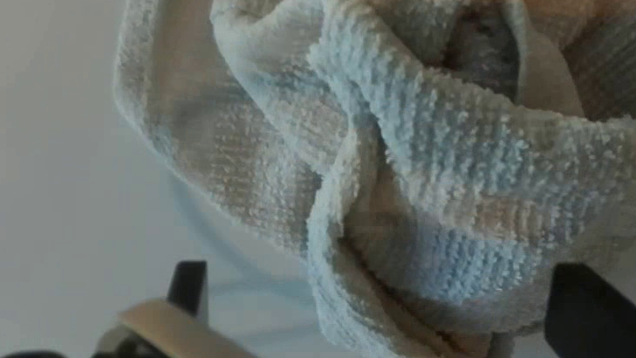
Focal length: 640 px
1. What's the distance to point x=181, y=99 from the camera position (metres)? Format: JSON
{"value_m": 0.244}
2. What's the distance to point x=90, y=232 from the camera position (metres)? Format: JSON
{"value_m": 0.314}
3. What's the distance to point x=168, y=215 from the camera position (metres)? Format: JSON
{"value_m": 0.304}
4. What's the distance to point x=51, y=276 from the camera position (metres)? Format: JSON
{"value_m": 0.330}
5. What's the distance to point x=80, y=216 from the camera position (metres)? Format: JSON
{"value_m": 0.309}
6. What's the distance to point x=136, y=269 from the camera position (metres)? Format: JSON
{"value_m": 0.323}
